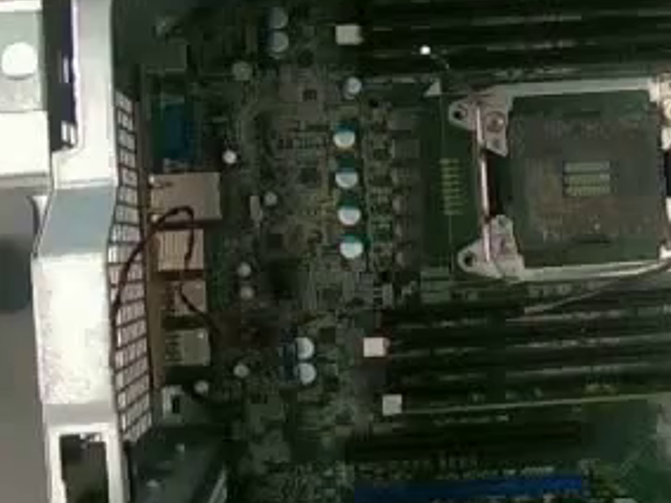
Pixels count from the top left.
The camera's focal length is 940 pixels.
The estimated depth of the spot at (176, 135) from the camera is 351mm.
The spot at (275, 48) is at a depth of 351mm.
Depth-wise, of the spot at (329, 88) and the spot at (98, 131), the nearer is the spot at (98, 131).
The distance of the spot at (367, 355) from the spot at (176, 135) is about 109mm.
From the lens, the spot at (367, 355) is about 341mm away.
